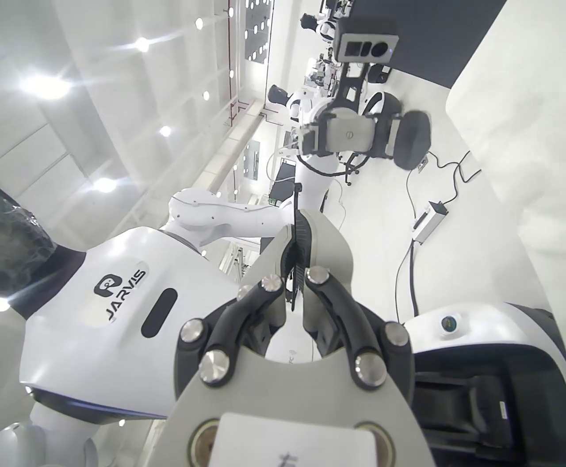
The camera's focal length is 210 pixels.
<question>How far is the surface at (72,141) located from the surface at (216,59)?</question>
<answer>344.1 cm.</answer>
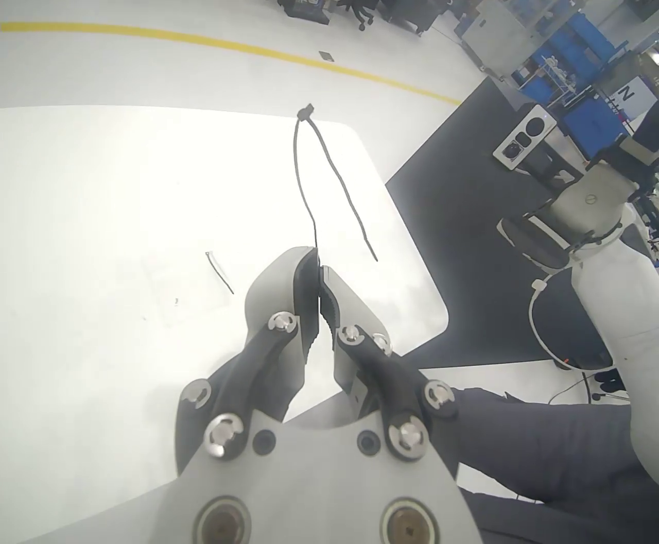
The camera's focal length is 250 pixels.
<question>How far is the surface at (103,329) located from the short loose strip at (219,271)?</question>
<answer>16.3 cm.</answer>
